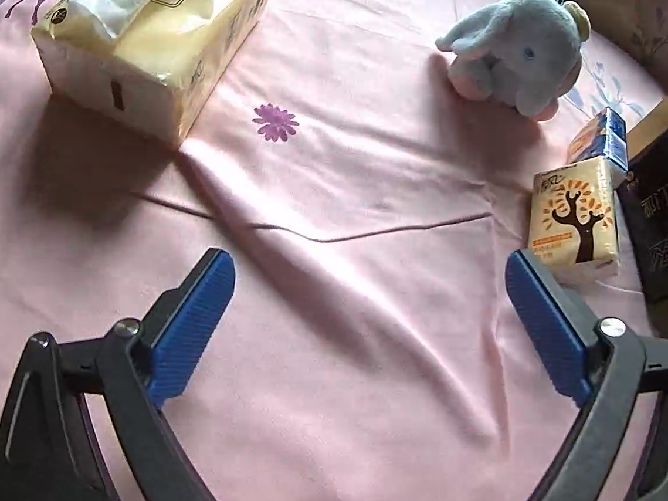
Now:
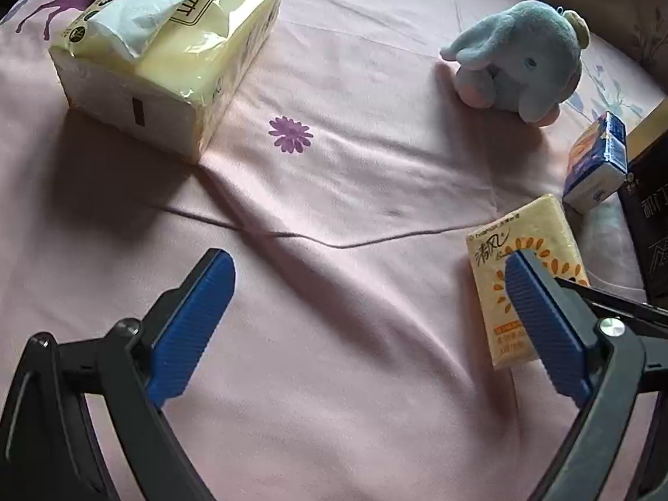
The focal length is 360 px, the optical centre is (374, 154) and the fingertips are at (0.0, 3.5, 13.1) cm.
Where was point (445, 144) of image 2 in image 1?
[437, 135]
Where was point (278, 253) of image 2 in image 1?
[257, 246]
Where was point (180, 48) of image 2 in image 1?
[161, 30]
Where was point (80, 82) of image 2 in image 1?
[60, 65]
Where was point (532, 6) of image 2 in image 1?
out of view
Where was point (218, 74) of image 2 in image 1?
[198, 57]
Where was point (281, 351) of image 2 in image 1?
[259, 348]
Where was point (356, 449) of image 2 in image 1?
[340, 452]
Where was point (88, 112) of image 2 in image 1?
[70, 97]
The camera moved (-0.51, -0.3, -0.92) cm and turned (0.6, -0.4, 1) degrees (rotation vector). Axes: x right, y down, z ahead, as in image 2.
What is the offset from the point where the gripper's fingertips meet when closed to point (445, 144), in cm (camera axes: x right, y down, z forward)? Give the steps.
Same point in image 1: (437, 135)
Lens distortion: small
With the camera's turn undone = (437, 135) rotated by (-0.6, 0.4, -1) degrees = (439, 138)
Disparity in x = 439 - 445 = -6 px, too small to triangulate
Estimated depth ≈ 23.4 cm
Right of the camera = (x - centre x) · depth / focal length = (445 - 374) · 23.4 / 360 = 4.6 cm
Down from the camera = (y - centre y) · depth / focal length = (144 - 154) · 23.4 / 360 = -0.7 cm
From the fingertips = (right, down, depth) - fingertips = (4.6, -0.7, 23.4) - (0.0, 3.5, 13.1) = (4.6, -4.2, 10.3) cm
Between the fingers? no
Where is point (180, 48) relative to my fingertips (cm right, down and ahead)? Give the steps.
Same point in image 1: (161, 30)
Lens distortion: too large to triangulate
Estimated depth ≈ 13.8 cm
Right of the camera ≈ -8.6 cm
Down from the camera ≈ -4.7 cm
From the fingertips = (right, down, depth) - fingertips = (-8.6, -4.7, 13.8) - (0.0, 3.5, 13.1) = (-8.6, -8.2, 0.7) cm
Between the fingers? no
